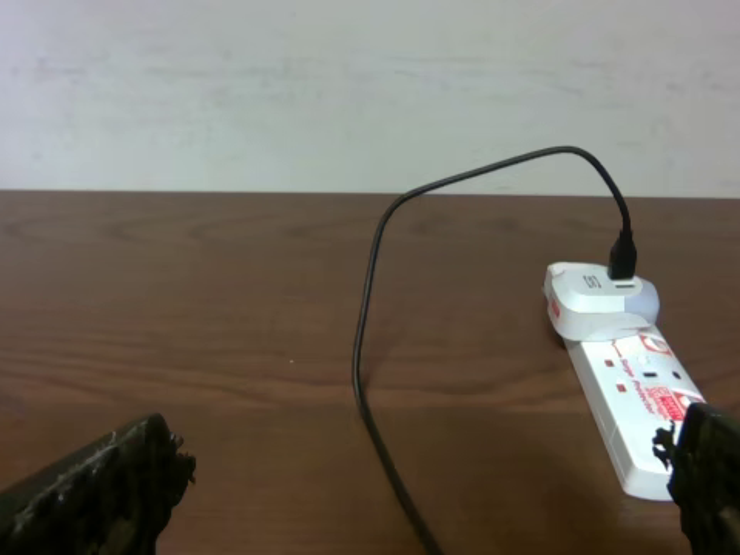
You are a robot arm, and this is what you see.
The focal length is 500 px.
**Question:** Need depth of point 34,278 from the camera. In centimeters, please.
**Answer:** 49.8 centimeters

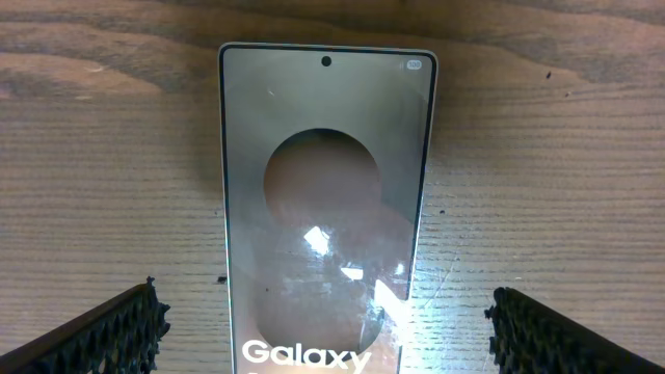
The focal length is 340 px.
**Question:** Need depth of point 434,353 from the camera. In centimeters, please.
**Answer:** 16.1 centimeters

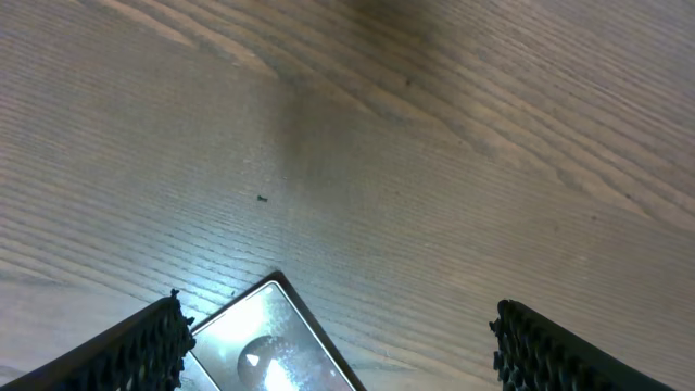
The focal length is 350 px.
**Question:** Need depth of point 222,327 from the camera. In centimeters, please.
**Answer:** 25.4 centimeters

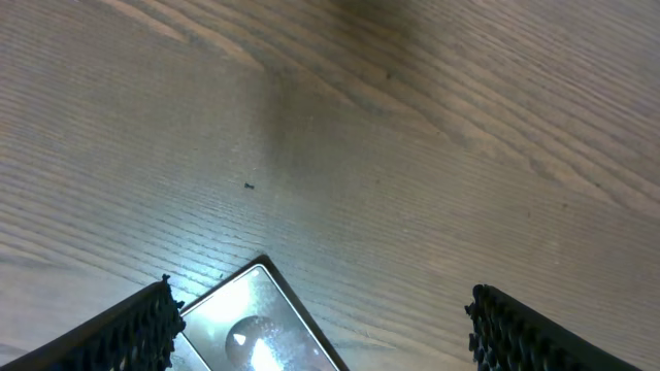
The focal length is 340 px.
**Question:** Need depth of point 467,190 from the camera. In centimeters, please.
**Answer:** 28.7 centimeters

